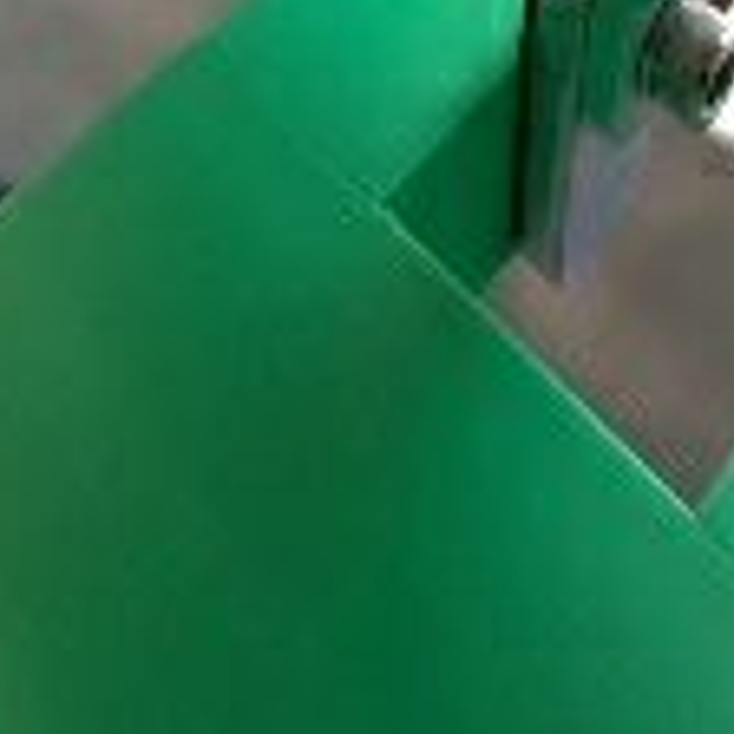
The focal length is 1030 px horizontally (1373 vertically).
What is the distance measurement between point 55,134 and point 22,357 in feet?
0.856

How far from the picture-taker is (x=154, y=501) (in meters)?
0.100

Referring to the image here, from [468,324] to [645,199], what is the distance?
487 mm

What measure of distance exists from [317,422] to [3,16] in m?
0.279

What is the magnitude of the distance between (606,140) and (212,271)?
2.02 inches

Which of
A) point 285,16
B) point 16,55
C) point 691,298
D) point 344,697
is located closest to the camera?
point 344,697

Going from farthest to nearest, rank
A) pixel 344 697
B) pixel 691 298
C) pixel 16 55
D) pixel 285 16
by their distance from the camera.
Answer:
pixel 691 298 → pixel 16 55 → pixel 285 16 → pixel 344 697

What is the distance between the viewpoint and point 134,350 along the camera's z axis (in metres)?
0.107

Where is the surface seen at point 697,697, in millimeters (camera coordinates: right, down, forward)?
(30, 22, 91)

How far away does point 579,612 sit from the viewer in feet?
0.311

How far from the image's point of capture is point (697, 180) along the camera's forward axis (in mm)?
556

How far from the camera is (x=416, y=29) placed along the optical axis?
12.3cm

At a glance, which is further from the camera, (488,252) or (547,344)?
(547,344)

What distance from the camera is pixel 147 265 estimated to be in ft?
0.364

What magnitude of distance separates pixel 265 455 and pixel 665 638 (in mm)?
40

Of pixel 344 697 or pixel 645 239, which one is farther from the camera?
pixel 645 239

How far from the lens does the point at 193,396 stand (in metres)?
0.105

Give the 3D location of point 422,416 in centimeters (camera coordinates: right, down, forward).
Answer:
(0.6, 0.4, 10.3)

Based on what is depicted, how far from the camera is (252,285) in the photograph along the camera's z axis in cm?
10.9

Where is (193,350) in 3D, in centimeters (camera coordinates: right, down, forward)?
(-1.8, -0.1, 10.7)

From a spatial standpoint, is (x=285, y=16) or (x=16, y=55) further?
(x=16, y=55)

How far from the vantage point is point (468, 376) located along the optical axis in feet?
0.341
